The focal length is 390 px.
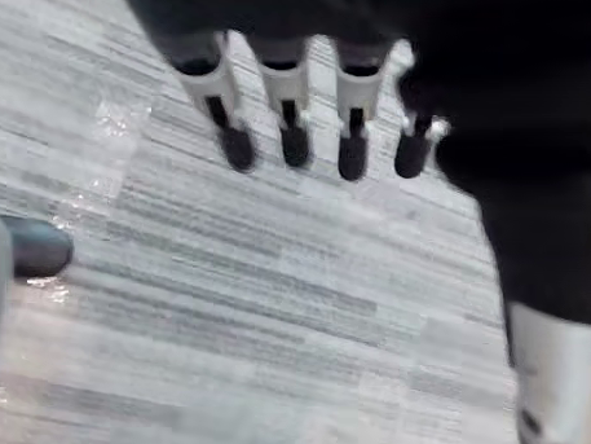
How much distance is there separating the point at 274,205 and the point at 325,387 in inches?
10.61

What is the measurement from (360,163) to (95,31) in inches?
20.14

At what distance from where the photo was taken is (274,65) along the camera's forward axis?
137mm

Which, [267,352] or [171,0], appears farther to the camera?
[267,352]

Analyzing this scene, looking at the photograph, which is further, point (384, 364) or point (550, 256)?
point (384, 364)

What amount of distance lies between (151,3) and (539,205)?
0.092m

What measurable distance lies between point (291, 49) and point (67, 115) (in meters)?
0.506

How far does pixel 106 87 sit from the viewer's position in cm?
55.0

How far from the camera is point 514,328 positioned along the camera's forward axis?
6.1cm

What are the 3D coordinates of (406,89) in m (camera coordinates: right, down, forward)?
(0.019, -0.022, 0.064)

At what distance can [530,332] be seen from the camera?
5.7 centimetres

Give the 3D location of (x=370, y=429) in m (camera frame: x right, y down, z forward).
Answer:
(0.110, 0.304, 0.555)

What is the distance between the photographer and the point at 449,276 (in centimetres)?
59.1

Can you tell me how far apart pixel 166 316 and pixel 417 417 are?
0.392 meters

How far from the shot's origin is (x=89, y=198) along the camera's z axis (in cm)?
53.5

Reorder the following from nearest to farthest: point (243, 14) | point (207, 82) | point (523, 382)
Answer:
point (523, 382) < point (243, 14) < point (207, 82)

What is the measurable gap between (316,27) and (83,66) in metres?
0.556

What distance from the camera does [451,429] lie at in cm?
57.5

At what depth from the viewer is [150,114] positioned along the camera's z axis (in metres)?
0.556

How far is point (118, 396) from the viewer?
516mm

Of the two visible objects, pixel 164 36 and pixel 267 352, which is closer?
pixel 164 36

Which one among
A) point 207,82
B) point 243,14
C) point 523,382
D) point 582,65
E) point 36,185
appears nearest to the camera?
point 582,65

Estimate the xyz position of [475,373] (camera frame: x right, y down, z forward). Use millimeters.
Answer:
(287, 243, 587)
